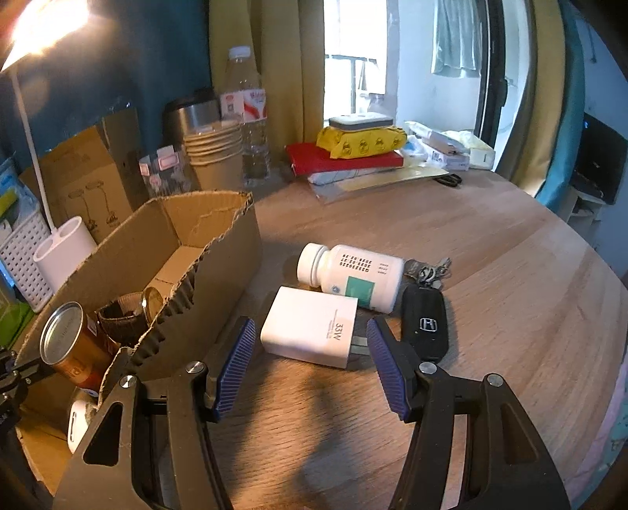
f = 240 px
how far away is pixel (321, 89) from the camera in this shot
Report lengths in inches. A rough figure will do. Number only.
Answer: 13
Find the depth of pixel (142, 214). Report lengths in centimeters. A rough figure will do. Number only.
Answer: 20
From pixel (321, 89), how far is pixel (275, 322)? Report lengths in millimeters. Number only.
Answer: 377
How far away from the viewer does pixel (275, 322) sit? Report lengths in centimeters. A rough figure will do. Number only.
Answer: 15
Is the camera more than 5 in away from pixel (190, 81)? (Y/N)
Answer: Y
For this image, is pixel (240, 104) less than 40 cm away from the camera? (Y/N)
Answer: Y
